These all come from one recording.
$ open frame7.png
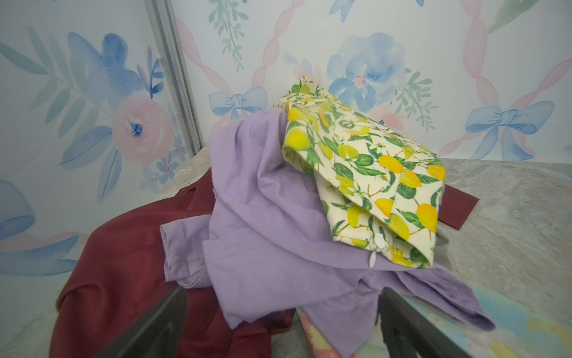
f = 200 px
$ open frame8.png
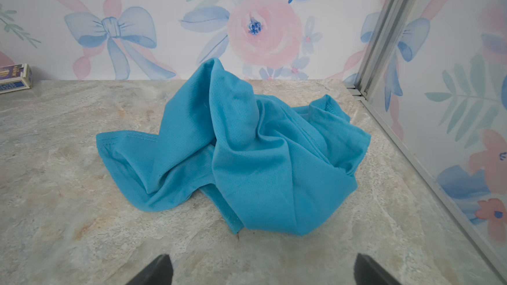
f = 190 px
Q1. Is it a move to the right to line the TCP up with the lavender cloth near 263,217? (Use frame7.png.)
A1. No.

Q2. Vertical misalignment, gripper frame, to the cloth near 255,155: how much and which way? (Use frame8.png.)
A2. Nudge it 1.5cm up.

